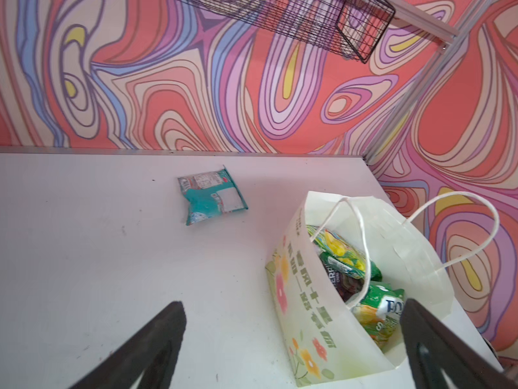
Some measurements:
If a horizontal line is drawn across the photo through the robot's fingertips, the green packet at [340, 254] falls above it.
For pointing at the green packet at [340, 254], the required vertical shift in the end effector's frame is down.
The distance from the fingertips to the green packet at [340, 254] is 0.27 meters.
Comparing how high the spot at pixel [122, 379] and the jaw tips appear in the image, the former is lower.
